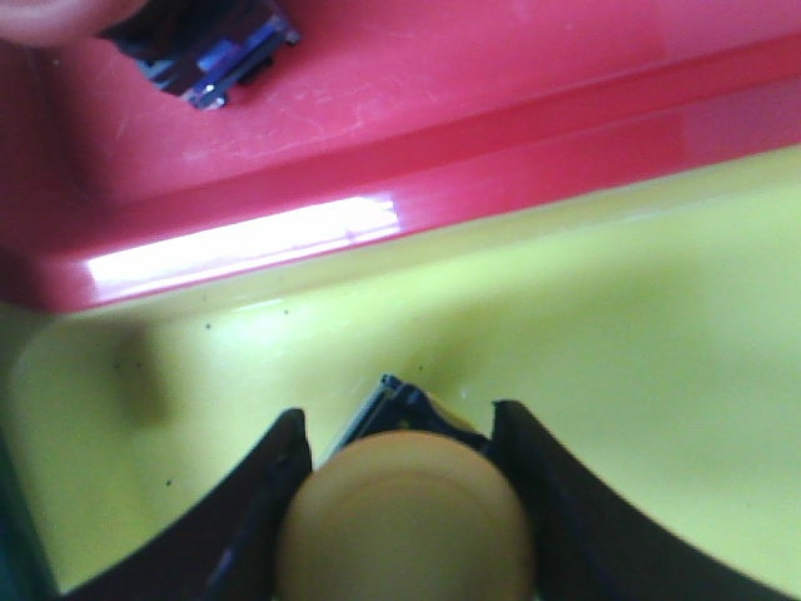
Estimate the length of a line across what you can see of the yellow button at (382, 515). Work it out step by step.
Actual size ≈ 3.4 cm
Edge pixels: (288, 515), (525, 515)
Size in the image = 525 - 288 = 237 px
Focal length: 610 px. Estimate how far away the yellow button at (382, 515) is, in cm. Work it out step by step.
Distance from the camera = focal length × actual size / size in the image = 610 × 3.4 / 237 = 8.8 cm
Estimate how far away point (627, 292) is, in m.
0.17
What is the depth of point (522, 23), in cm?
15.9
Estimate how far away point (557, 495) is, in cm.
8.1
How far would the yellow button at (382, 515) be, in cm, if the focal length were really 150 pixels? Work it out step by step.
Distance from the camera = focal length × actual size / size in the image = 150 × 3.4 / 237 = 2.2 cm
